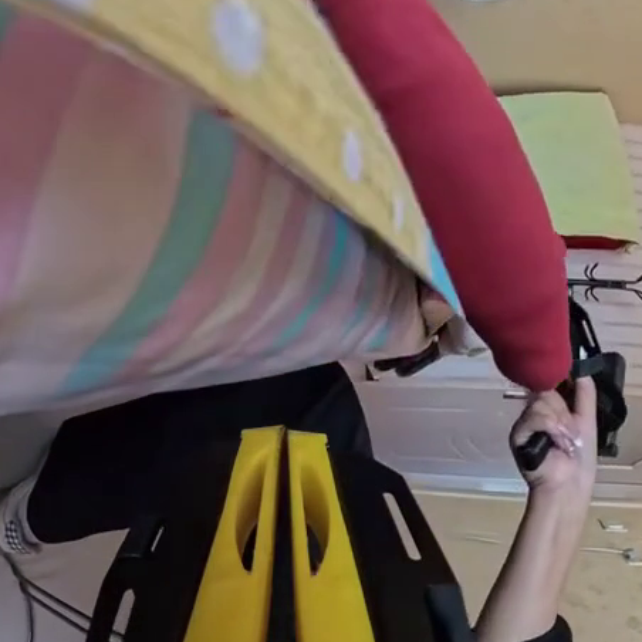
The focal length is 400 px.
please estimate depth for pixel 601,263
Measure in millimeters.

~2425 millimeters

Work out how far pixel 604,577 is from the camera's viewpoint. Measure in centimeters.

~100 centimeters

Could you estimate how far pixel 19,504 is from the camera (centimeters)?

~65 centimeters

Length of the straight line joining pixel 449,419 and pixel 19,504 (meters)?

~2.31 meters

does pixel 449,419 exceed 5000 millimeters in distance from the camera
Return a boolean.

False

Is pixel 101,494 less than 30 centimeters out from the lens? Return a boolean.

False

